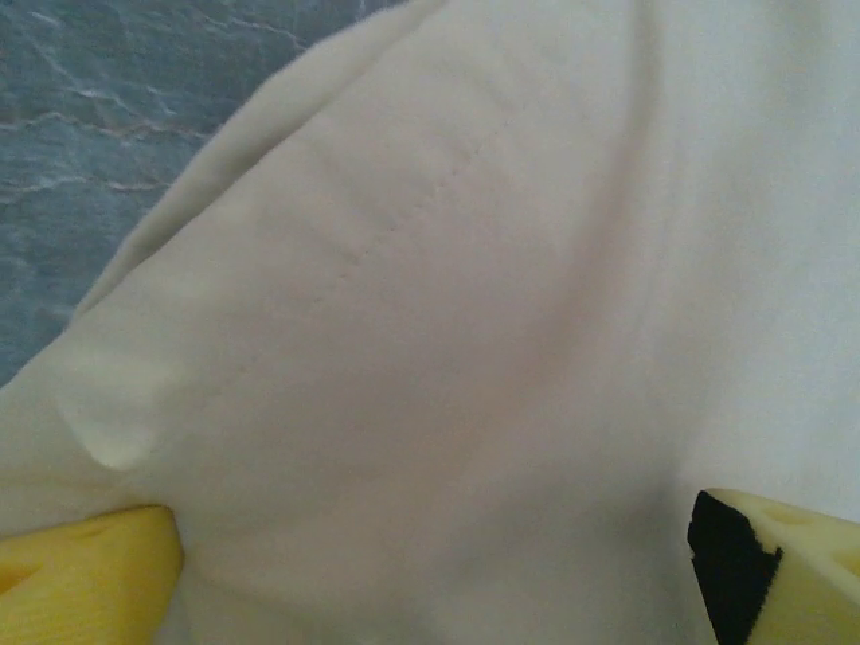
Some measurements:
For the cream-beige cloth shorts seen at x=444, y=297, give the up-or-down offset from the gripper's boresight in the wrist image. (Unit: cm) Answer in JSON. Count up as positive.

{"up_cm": 3.1}

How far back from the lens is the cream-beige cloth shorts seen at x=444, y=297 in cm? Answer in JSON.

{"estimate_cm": 10.5}

